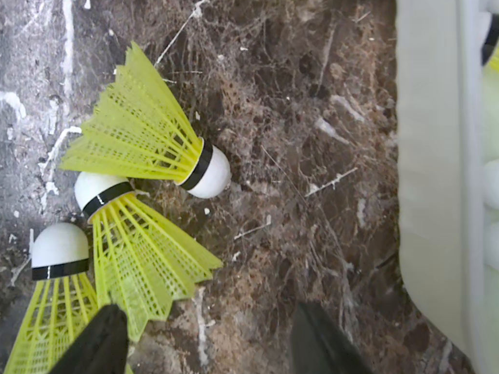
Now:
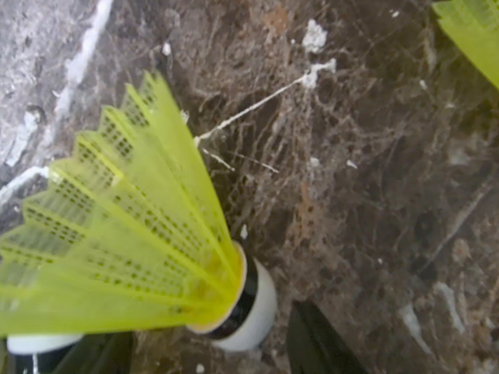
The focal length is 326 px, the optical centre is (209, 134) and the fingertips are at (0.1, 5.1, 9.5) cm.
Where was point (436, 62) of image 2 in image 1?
out of view
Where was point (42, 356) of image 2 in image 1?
[102, 194]
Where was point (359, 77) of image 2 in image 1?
out of view
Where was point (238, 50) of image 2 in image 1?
[150, 15]
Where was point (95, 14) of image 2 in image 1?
[66, 32]
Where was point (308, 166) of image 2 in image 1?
[218, 61]
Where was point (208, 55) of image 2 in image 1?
[135, 25]
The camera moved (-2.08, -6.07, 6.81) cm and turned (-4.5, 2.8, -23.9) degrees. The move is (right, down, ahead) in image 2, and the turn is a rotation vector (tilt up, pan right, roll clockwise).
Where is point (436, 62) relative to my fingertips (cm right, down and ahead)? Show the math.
Same point in image 1: out of view, so can't triangulate
Depth ≈ 11.6 cm
Right of the camera ≈ 8.1 cm
Down from the camera ≈ -2.4 cm
Offset = (right, down, depth) − fingertips = (8.1, -2.4, 11.6) − (0.1, 5.1, 9.5) = (8.0, -7.5, 2.1) cm
Between the fingers? no
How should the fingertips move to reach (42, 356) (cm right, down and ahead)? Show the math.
Same point in image 1: (102, 194)
Lens distortion: small
Without the rotation = (102, 194) rotated by (4.5, -2.8, 23.9) degrees = (75, 117)
Parallax in y = 117 − 356 = -239 px
Pixels from centre = 117 − 134 = -17 px
Depth = (focal length × move down − pixels from centre × move ahead) / parallax = (326 × (-6.07) − (-17) × 6.81) / (-239) = (-1978.82 − (-115.77)) / (-239) = -1863.05 / (-239) = 7.8 cm
Right of the camera ≈ -4.0 cm
Down from the camera ≈ 5.0 cm
Offset = (right, down, depth) − fingertips = (-4.0, 5.0, 7.8) − (0.1, 5.1, 9.5) = (-4.1, -0.1, -1.7) cm
Between the fingers? maybe
